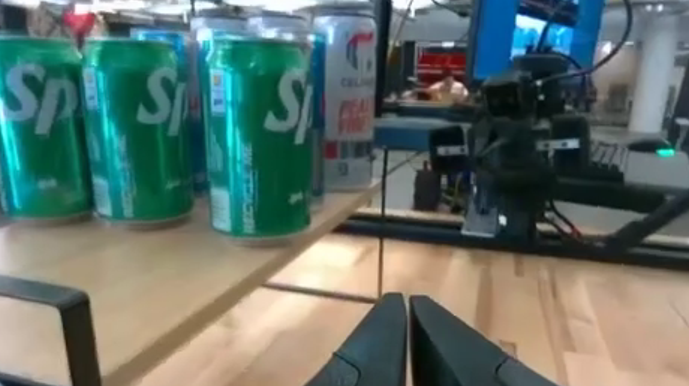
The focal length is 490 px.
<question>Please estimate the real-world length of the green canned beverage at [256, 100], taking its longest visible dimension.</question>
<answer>11.5 cm.</answer>
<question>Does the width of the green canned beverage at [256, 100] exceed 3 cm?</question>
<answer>Yep.</answer>
